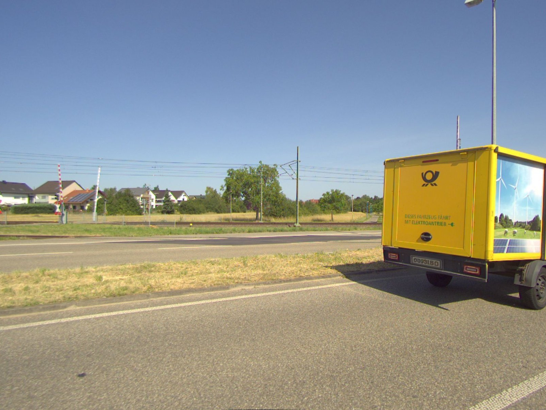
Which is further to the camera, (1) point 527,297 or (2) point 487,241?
(1) point 527,297

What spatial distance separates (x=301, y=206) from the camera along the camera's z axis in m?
78.8

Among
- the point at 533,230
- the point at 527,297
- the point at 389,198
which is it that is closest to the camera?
the point at 389,198

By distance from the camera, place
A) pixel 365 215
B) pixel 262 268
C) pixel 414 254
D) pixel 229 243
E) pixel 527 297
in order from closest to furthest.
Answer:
pixel 414 254
pixel 365 215
pixel 527 297
pixel 262 268
pixel 229 243

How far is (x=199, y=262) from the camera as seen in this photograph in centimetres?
848

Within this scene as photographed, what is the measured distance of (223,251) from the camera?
11.8m

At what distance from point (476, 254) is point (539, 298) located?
2.32m

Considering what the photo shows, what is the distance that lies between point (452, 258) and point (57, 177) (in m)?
35.1

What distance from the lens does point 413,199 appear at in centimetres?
420

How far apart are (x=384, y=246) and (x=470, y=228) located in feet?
3.59

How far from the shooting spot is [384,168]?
453 centimetres

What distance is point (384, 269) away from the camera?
14.9 feet

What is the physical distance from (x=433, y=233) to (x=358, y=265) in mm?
1280

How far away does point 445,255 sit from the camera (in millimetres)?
4122

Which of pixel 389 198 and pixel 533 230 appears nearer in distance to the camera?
pixel 389 198

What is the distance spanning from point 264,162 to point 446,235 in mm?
50295

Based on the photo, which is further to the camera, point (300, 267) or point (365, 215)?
point (300, 267)

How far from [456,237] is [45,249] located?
1225 cm

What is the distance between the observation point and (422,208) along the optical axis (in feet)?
13.5

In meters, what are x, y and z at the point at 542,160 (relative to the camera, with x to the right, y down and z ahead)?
(4.13, -0.66, 5.28)

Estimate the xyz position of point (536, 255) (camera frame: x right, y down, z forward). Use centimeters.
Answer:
(398, 73, 520)

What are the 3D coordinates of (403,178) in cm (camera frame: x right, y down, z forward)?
(167, -33, 437)

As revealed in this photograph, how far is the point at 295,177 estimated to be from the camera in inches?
1462
